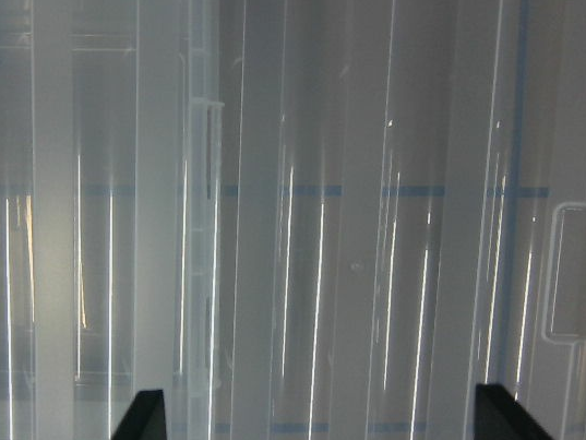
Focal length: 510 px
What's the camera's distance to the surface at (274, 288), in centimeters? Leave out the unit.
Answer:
35
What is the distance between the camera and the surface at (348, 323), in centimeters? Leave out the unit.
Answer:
36
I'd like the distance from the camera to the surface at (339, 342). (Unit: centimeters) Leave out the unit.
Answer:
36
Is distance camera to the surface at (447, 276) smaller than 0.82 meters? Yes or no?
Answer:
yes
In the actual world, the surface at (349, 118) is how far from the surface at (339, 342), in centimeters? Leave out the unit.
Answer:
16
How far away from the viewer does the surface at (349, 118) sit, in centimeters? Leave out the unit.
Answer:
34
